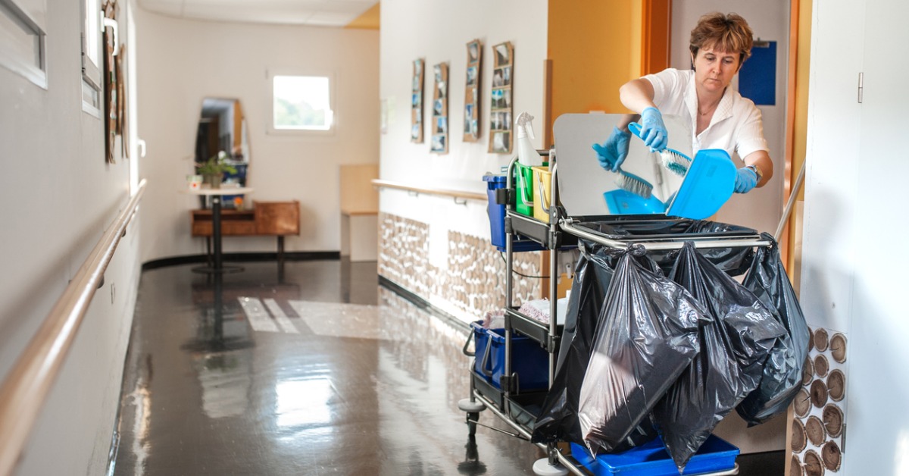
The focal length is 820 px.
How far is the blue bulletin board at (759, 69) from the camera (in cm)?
420.3
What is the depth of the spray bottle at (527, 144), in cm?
333.0
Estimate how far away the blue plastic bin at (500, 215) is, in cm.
352.3
